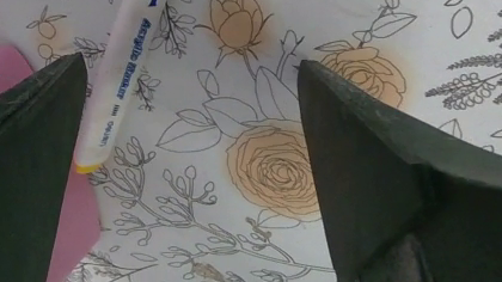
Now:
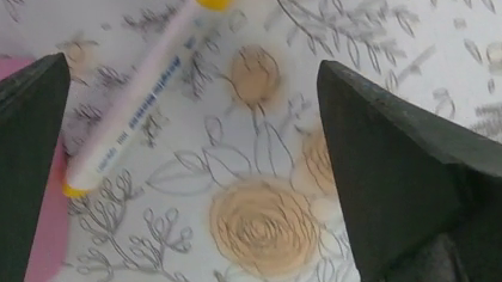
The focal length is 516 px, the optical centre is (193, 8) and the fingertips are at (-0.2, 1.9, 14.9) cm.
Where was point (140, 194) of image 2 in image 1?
[154, 157]
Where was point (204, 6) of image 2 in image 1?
out of view
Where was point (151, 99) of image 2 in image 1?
[132, 67]
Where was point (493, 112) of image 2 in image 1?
out of view
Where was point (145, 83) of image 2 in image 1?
[121, 51]
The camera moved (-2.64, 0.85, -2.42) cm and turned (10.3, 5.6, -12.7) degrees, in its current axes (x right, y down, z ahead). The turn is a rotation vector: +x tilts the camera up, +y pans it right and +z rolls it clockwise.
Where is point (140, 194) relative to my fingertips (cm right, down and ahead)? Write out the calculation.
Same point in image 1: (154, 157)
Lens distortion: small
With the camera's turn undone = (154, 157) rotated by (-10.3, -5.6, 12.7) degrees = (53, 247)
Shift in x = 53 - 140 = -87 px
Pixels from centre = 53 - 193 = -140 px
Depth = (focal length × move right - pixels from centre × move ahead) / shift = (516 × (-2.64) - (-140) × (-2.42)) / (-87) = (-1362.24 - 338.8) / (-87) = -1701.04 / (-87) = 19.6 cm
Right of the camera = (x - centre x) × depth / focal length = (140 - 193) × 19.6 / 516 = -2.0 cm
Down from the camera = (y - centre y) × depth / focal length = (194 - 8) × 19.6 / 516 = 7.1 cm
From the fingertips = (right, down, depth) - fingertips = (-2.0, 7.1, 19.6) - (-0.2, 1.9, 14.9) = (-1.8, 5.2, 4.7) cm
If I closed now, would that point be between the fingertips? no
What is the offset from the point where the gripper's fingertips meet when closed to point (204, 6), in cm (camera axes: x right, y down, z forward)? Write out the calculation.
Same point in image 1: out of view, so can't triangulate
Depth ≈ 16.4 cm
Right of the camera = (x - centre x) × depth / focal length = (204 - 193) × 16.4 / 516 = 0.3 cm
Down from the camera = (y - centre y) × depth / focal length = (6 - 8) × 16.4 / 516 = -0.1 cm
From the fingertips = (right, down, depth) - fingertips = (0.3, -0.1, 16.4) - (-0.2, 1.9, 14.9) = (0.5, -2.0, 1.5) cm
If I closed now, would that point be between the fingertips? no
